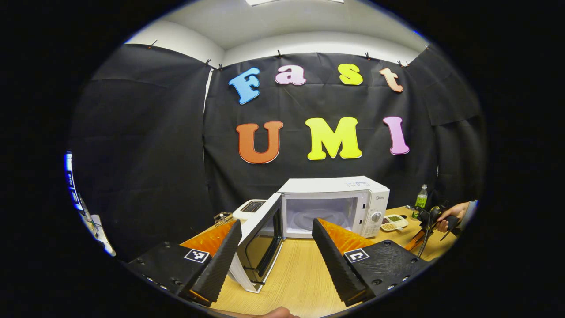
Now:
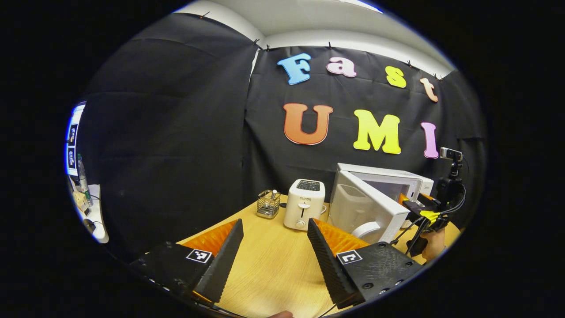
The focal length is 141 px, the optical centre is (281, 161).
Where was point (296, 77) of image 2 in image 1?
[246, 95]
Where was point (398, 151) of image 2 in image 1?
[358, 154]
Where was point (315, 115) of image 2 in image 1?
[266, 132]
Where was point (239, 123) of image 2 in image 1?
[200, 150]
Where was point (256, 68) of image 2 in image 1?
[210, 91]
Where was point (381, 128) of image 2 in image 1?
[336, 133]
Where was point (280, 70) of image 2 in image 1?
[231, 90]
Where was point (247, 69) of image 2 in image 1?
[201, 94]
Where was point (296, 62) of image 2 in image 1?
[246, 78]
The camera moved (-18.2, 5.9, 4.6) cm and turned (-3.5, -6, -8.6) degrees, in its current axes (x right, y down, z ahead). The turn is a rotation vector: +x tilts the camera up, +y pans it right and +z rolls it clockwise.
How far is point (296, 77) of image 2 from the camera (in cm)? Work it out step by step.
Same point in image 1: (246, 95)
Lens distortion: too large to triangulate
Depth ≈ 85.2 cm
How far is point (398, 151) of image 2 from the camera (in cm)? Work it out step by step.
Same point in image 1: (358, 154)
Lens distortion: too large to triangulate
Depth ≈ 66.8 cm
